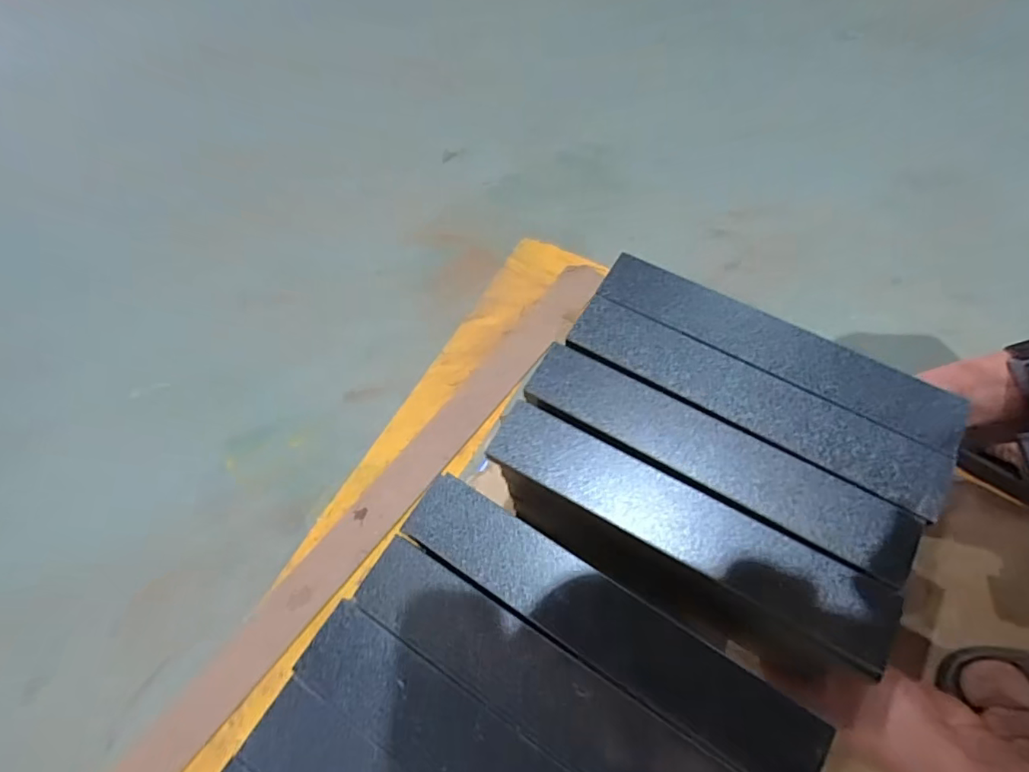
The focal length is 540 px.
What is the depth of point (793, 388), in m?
0.319
